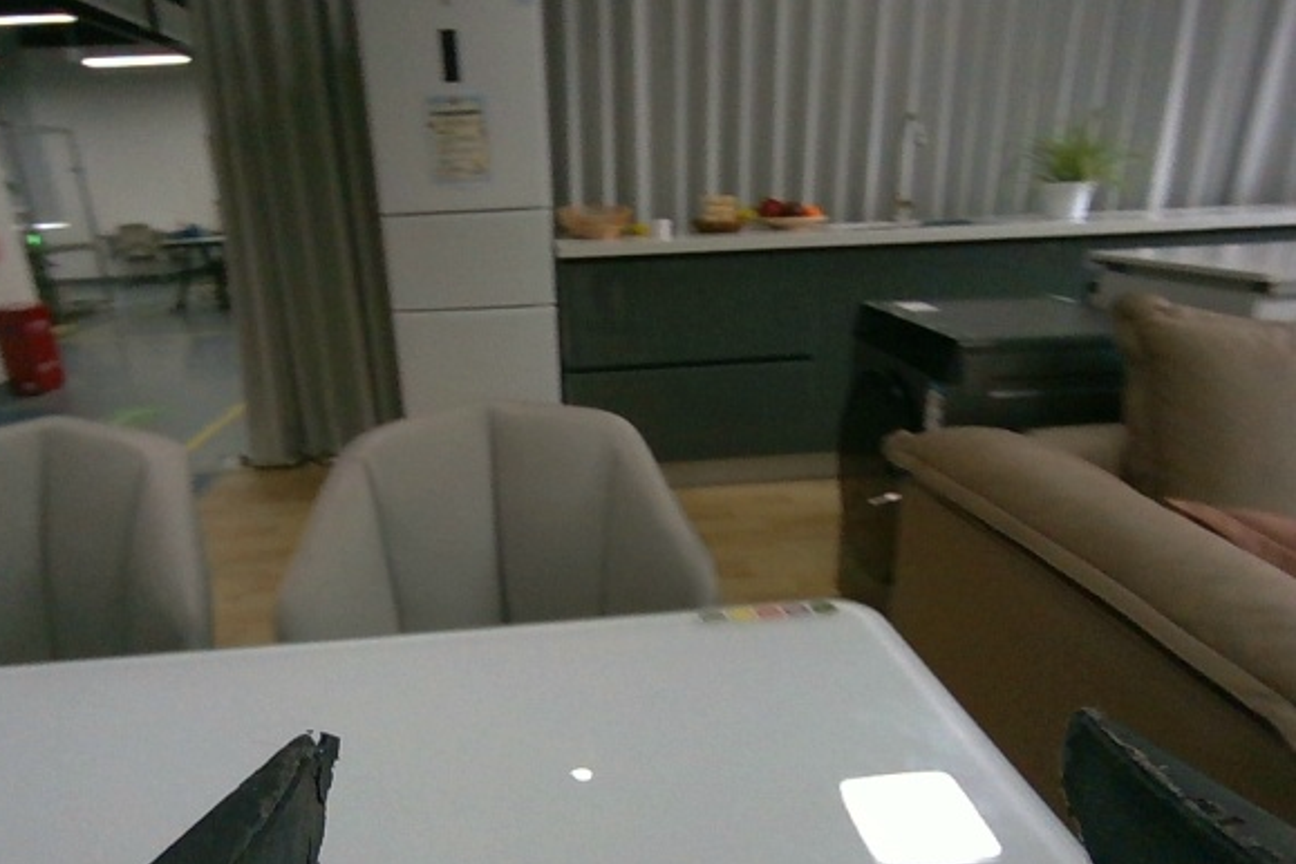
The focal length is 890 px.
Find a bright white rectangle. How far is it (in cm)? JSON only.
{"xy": [916, 818], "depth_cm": 60.0}
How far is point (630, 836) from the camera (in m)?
0.597
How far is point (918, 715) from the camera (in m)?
0.708
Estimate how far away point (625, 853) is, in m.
0.582
